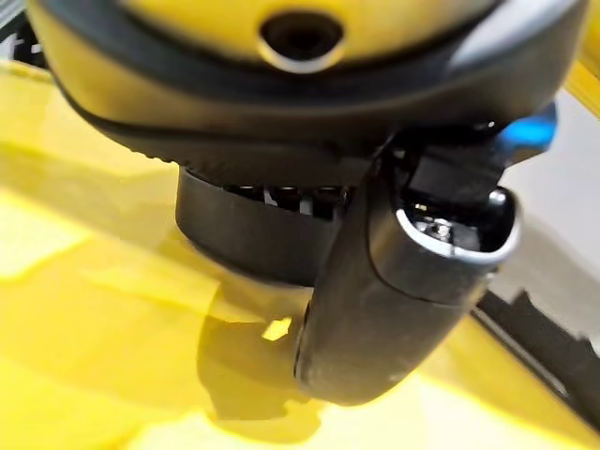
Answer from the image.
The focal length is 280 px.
Question: what depth is the point at [410, 370] at
I need it in cm. Just the number.
Answer: 7.6

Question: Estimate how far from the lens the point at [325, 399] is. I need it in cm. Just the number.
Answer: 8.4

Question: Does the point at [368, 367] appear closer to the camera than the point at [397, 229] in this picture?
Answer: No

Question: Need depth of the point at [378, 324] from the camera. I need it in cm. Just the number.
Answer: 6.6

Question: need distance the point at [256, 149] to the point at [325, 399]
I need it in cm. Just the number.
Answer: 7.3

